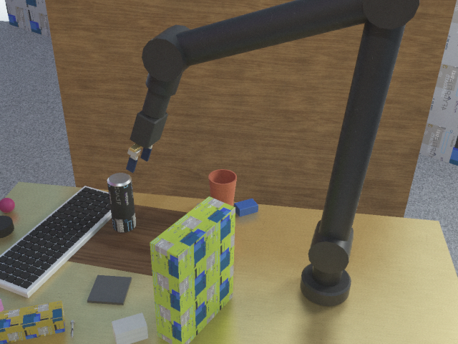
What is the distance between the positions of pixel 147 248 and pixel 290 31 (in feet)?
1.948

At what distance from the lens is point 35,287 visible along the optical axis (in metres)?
1.031

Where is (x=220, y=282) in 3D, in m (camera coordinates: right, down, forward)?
(-0.015, 0.204, 0.966)

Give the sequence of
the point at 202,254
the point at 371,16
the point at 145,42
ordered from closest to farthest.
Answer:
the point at 371,16, the point at 202,254, the point at 145,42

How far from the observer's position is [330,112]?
1.509 meters

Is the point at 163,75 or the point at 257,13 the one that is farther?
the point at 163,75

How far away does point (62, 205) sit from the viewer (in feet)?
4.132

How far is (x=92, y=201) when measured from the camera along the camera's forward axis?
127.2cm

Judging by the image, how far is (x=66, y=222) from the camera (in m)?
1.198

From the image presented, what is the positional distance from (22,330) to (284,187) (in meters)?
0.948

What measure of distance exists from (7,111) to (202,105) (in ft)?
9.157

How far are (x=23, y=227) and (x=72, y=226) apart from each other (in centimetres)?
12.2

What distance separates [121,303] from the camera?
1.008m

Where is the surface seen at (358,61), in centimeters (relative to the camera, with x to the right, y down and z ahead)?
(19.5, -16.7, 79.0)

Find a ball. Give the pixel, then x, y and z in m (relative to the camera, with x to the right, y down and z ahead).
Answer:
(6, 205), at (-0.524, 0.078, 1.232)

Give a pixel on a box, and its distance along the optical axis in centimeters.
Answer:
(193, 270), 86.2 centimeters

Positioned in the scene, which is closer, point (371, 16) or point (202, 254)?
point (371, 16)

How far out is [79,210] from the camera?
1.239 meters

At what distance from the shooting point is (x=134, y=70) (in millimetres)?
1524
